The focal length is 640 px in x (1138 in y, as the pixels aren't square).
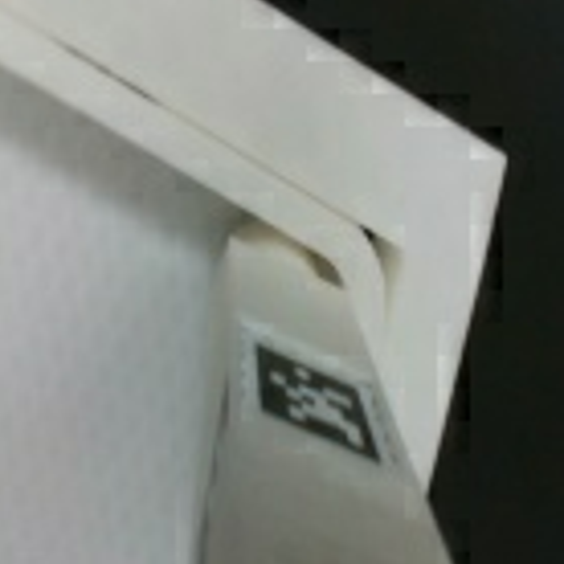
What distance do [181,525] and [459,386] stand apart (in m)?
0.088

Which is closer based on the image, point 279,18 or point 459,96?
point 279,18

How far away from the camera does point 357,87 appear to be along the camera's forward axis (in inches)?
6.11

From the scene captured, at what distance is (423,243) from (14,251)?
0.110m

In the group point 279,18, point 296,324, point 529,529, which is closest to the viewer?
point 296,324

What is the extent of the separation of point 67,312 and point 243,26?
0.234ft

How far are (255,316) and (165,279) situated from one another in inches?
2.53

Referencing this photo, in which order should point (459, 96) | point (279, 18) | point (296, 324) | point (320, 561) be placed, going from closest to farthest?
1. point (320, 561)
2. point (296, 324)
3. point (279, 18)
4. point (459, 96)

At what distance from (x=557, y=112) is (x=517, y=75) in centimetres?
1.4

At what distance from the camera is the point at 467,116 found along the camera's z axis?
186 millimetres

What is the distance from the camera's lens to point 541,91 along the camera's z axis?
18.6 cm

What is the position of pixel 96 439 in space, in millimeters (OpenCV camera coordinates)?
(-54, 26, 188)

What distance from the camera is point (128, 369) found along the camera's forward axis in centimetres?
18.6

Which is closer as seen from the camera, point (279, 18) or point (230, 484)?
point (230, 484)

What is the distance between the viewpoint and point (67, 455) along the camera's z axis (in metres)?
0.188

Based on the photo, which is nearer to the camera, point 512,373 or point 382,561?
point 382,561

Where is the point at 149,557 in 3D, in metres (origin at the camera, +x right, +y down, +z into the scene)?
(-0.040, 0.047, 0.195)

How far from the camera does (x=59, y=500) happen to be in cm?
18.9

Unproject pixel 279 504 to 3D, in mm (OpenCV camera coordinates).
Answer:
(0, 16, 80)

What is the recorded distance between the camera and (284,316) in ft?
0.434

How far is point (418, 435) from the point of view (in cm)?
16.9

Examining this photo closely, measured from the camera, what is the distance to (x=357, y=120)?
156mm
